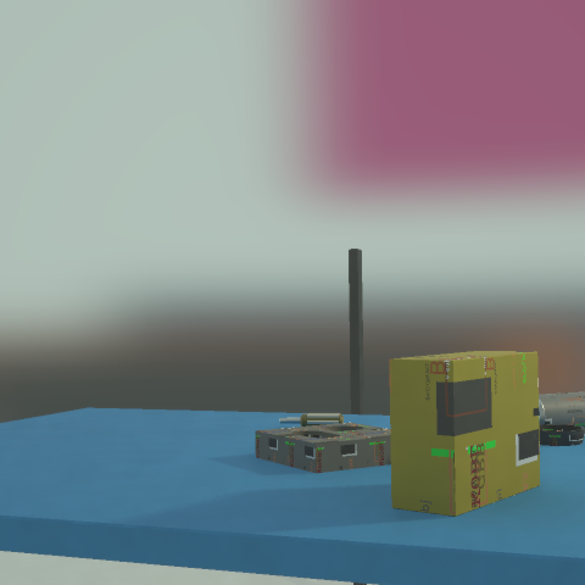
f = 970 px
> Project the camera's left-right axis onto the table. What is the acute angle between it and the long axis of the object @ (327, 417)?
~9°
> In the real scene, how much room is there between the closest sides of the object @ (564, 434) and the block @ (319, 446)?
~0.193 m
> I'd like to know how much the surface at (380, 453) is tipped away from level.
~90°
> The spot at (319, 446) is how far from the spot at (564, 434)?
~0.337 m
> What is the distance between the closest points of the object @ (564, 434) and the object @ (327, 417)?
~0.278 m
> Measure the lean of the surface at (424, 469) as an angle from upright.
~0°
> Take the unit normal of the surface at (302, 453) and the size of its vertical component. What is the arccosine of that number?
~90°
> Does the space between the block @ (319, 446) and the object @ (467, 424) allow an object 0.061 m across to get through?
yes
